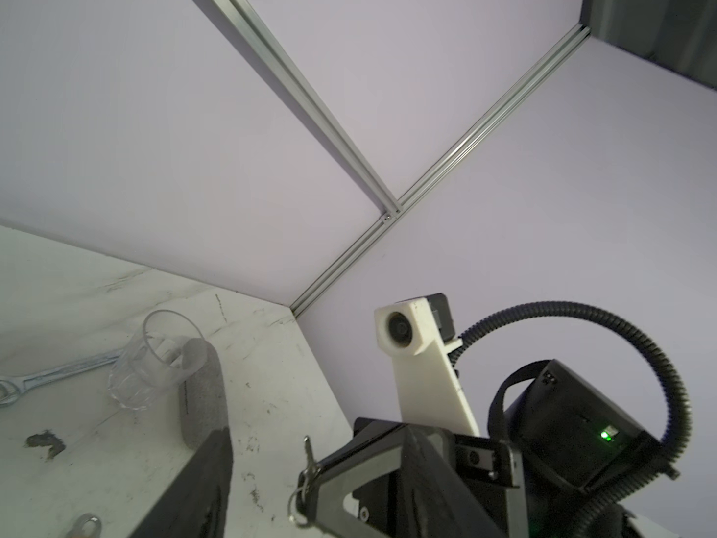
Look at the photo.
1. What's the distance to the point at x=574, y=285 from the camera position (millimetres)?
Approximately 717 mm.
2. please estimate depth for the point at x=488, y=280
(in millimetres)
Approximately 779 mm.
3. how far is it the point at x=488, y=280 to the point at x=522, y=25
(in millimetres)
Approximately 488 mm.
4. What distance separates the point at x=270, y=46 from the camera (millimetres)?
Approximately 416 mm.
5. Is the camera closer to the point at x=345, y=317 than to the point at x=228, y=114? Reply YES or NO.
NO.
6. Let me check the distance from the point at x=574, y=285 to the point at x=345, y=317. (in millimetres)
Approximately 508 mm.
